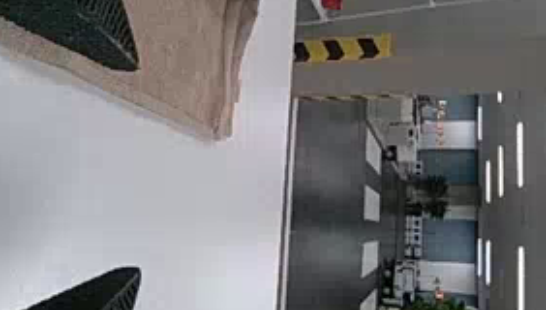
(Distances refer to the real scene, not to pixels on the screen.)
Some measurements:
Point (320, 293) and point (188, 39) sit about 406.4 cm from each other.
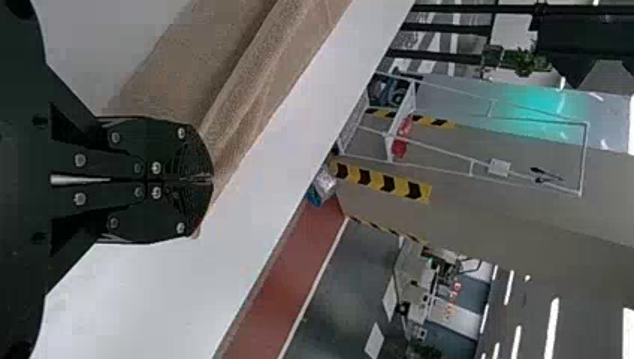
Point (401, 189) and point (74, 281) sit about 218.0 cm from each other.
